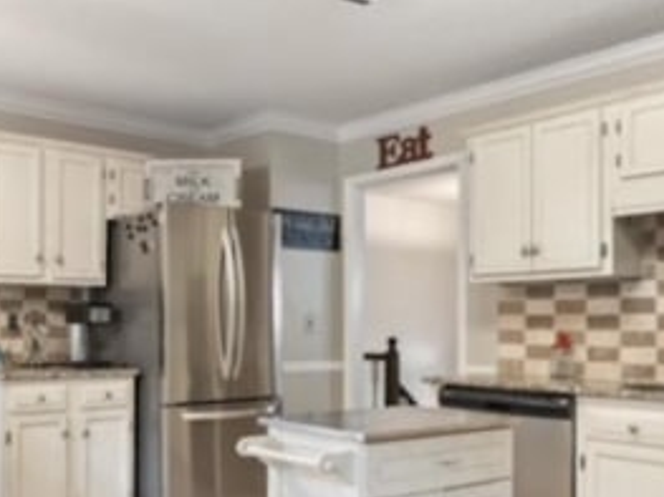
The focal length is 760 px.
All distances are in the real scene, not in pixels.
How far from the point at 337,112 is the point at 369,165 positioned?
0.42 meters

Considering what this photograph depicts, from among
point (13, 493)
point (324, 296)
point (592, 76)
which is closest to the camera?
point (13, 493)

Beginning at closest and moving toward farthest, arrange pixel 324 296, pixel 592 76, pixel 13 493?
1. pixel 13 493
2. pixel 592 76
3. pixel 324 296

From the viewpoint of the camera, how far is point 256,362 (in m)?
4.37

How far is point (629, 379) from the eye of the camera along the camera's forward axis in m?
3.94

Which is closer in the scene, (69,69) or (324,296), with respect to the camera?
(69,69)

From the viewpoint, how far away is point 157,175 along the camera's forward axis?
14.7 feet

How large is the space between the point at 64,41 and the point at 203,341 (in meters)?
1.71

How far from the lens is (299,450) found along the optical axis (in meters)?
2.05

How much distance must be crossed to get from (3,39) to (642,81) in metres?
2.99

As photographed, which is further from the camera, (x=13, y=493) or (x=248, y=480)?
(x=248, y=480)

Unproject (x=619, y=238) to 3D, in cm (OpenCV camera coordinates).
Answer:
(122, -2, 381)

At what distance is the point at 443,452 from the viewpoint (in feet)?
7.15

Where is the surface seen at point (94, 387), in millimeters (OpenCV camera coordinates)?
(-1269, 743, 3858)

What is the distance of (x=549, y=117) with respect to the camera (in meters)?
3.92

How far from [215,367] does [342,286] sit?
1306 mm

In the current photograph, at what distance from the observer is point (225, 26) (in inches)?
139

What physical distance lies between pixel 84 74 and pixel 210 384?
1.82m

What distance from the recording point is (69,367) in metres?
3.99

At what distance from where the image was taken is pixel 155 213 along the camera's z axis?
162 inches

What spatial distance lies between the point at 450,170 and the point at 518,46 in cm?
94

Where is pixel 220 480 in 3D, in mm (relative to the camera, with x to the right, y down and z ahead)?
(-618, 1300, 4110)

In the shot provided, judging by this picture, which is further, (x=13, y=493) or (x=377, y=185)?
(x=377, y=185)
